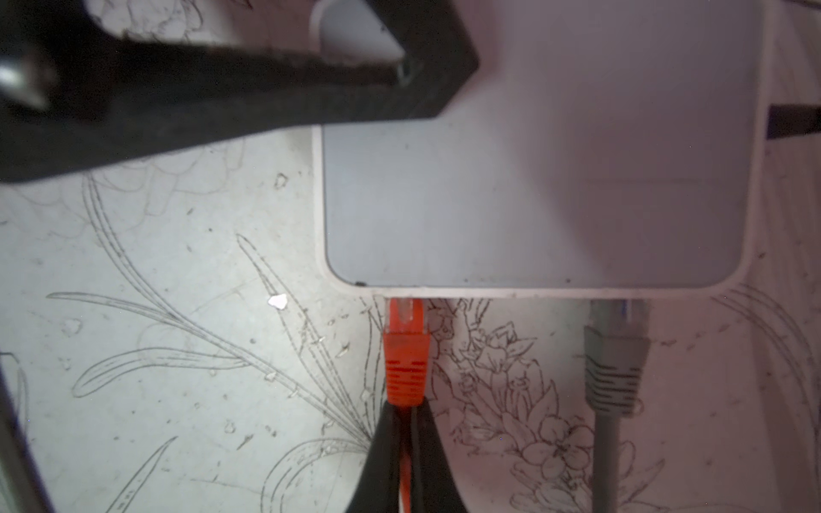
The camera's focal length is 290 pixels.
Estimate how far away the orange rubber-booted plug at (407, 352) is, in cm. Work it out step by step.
Physical size ≈ 1.2 cm
Edge pixels: (385, 352), (428, 352)
Apparent size = 428 − 385 = 43 px
Depth = focal length × physical size / apparent size = 290 × 1.2 / 43 = 8.1 cm
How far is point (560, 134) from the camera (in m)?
0.07
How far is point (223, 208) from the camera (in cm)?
9.4
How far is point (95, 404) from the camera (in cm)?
10.3
